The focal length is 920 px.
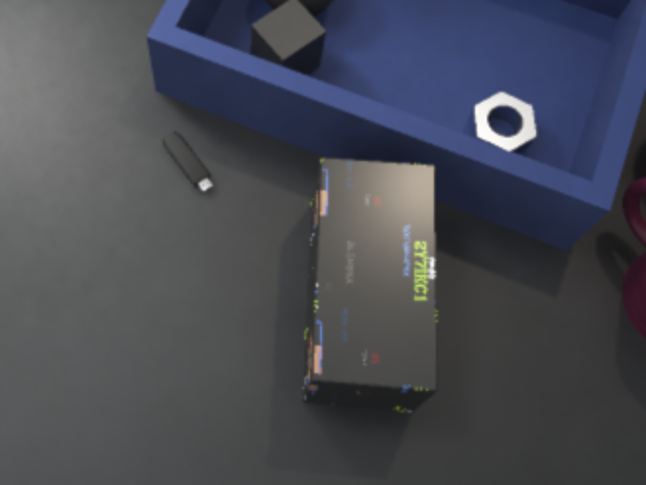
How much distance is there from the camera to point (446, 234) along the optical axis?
62.7cm

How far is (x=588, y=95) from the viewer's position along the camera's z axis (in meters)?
0.667

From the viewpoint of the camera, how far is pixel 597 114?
626 millimetres

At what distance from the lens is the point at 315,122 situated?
1.952 ft

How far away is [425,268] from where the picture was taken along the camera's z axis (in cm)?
53.6

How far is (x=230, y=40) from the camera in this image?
2.155ft
